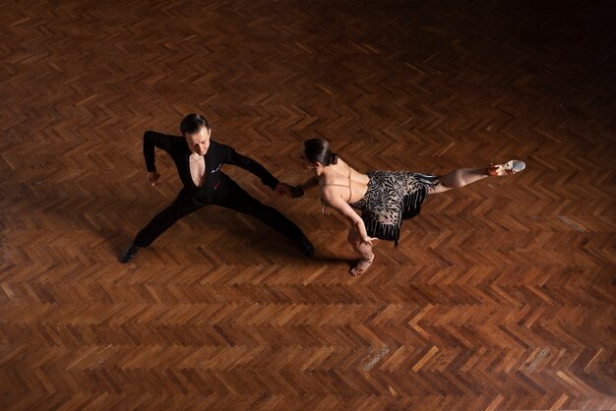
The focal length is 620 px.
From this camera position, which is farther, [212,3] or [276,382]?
[212,3]

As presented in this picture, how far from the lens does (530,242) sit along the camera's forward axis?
4398mm

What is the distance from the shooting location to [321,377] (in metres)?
3.75

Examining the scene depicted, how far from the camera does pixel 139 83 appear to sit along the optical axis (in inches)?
224

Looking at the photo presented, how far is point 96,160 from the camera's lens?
16.3 feet

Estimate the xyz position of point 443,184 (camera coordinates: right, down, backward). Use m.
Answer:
(0.82, -0.13, -3.77)

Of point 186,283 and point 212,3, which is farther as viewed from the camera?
point 212,3

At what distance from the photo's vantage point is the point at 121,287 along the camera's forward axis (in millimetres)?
4176

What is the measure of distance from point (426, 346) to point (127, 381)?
1.83m

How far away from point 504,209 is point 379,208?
4.55 feet

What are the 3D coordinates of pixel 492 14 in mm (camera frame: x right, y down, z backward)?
(1938, -2011, -6543)

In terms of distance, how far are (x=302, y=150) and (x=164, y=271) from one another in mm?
1481

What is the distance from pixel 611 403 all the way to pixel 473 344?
83cm

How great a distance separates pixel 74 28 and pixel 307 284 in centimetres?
394

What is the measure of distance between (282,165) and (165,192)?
3.07ft

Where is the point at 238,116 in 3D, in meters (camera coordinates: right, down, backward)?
(-0.60, -0.77, -5.38)

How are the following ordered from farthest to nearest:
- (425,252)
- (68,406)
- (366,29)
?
(366,29)
(425,252)
(68,406)

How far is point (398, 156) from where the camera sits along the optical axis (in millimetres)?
5023

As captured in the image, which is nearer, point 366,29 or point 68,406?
point 68,406

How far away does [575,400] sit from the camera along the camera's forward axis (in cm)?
364

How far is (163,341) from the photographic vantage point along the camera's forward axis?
12.8 feet

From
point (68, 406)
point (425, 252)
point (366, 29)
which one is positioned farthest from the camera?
point (366, 29)

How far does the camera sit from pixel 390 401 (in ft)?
12.0
